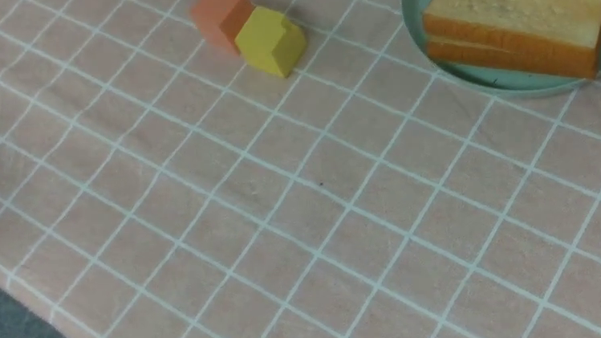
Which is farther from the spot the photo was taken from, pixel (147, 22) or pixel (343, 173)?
pixel (147, 22)
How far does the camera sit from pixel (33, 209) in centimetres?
57.7 centimetres
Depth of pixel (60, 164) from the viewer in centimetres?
59.1 centimetres
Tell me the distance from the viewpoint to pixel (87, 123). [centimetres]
60.4 centimetres
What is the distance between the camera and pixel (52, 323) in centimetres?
53.0 centimetres
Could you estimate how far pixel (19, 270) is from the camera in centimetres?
55.4 centimetres
